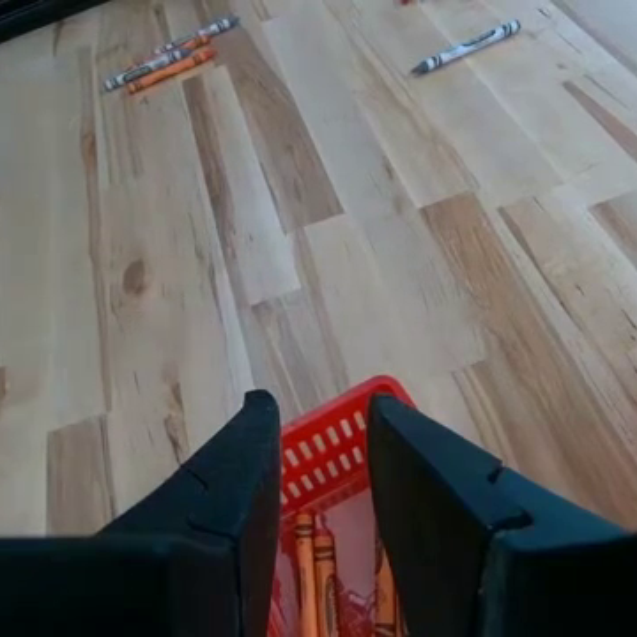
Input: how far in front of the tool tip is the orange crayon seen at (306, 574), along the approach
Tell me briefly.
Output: About 0.106 metres along the axis.
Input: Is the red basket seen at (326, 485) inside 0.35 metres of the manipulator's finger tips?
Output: yes
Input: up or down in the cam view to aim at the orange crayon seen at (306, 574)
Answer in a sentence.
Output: Camera frame says down.
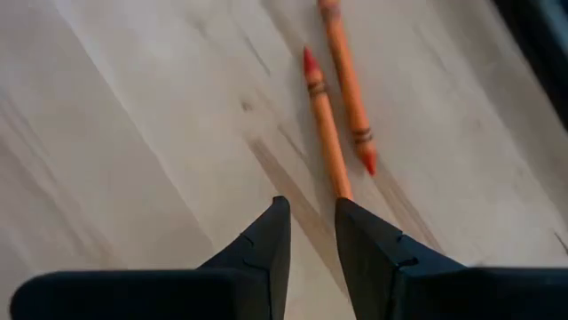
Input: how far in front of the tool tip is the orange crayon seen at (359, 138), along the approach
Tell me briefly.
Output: About 0.036 metres along the axis.
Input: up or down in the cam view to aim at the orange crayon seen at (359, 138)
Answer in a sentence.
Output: Camera frame says up.
